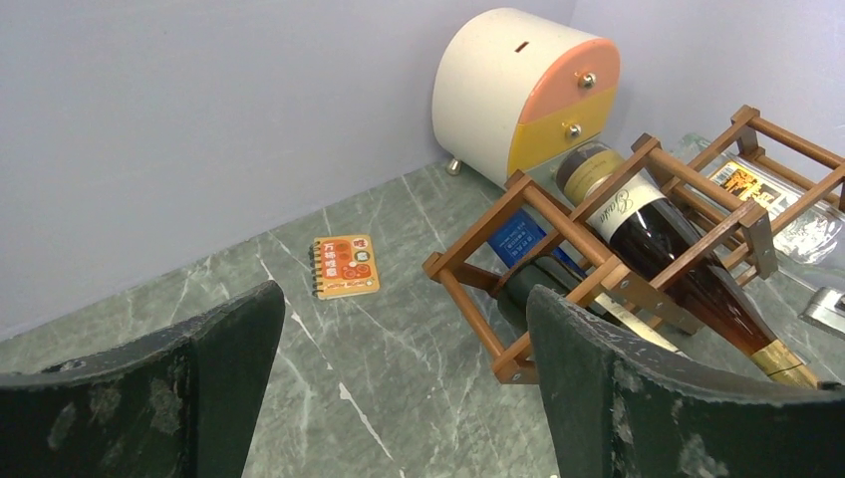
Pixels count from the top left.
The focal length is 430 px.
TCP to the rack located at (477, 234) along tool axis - 0.161 metres
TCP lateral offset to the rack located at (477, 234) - 0.053 metres to the right
